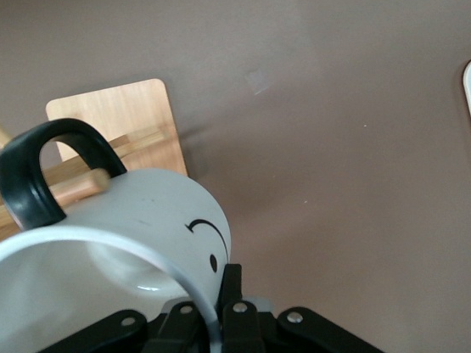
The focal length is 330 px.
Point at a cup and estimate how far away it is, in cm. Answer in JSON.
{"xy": [137, 246], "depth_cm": 10.4}
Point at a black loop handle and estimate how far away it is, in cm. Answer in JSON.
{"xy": [30, 201], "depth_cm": 10.4}
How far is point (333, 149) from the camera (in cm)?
49.0
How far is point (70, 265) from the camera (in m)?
0.165
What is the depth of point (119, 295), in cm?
18.1
